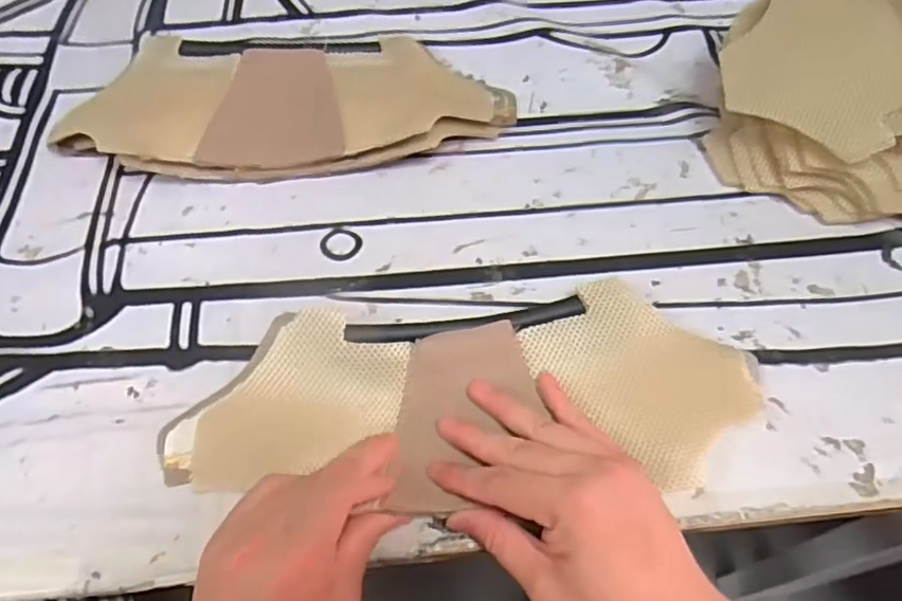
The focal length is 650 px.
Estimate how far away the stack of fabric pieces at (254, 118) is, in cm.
54.5
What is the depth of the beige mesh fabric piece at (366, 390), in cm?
40.9
